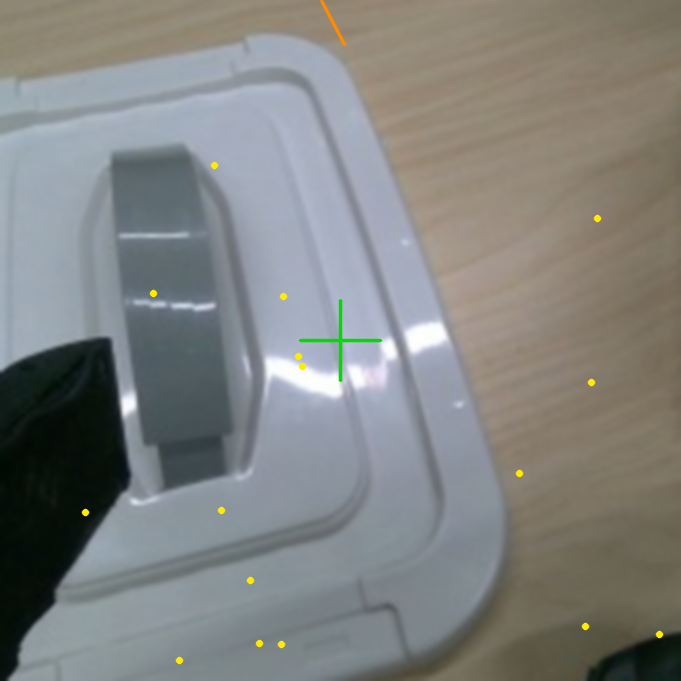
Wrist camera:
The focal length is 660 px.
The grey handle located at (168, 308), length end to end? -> approx. 9.7cm
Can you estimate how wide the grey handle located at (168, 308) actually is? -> approx. 2.5cm
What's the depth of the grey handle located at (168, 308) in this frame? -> approx. 17.9cm
